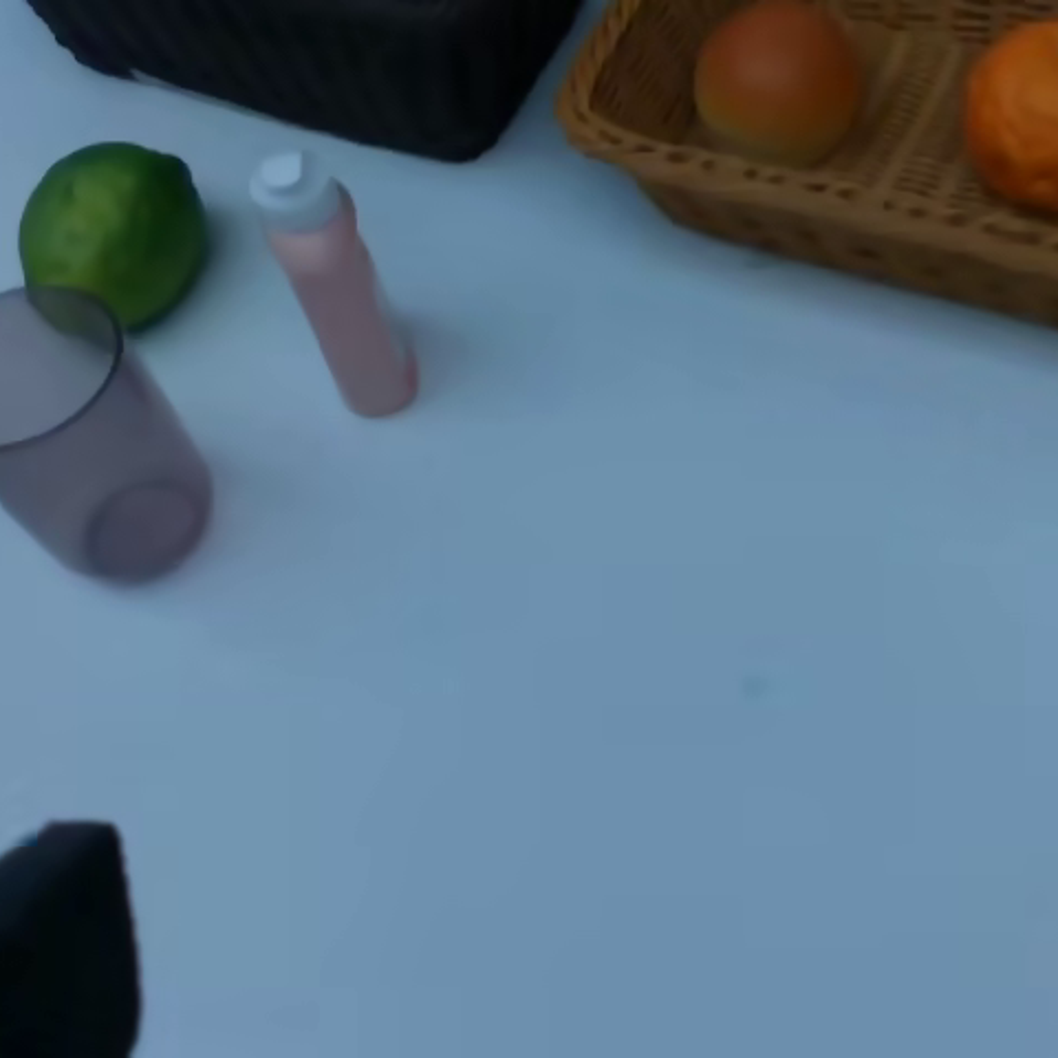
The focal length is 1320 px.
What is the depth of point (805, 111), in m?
0.523
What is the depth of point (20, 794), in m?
0.451
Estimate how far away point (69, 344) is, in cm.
45.7
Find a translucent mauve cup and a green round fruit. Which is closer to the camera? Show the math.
Translucent mauve cup: pixel (31, 386), depth ≈ 46.6 cm
Green round fruit: pixel (113, 230), depth ≈ 51.9 cm
Depths: 46.6 < 51.9
Closer: translucent mauve cup
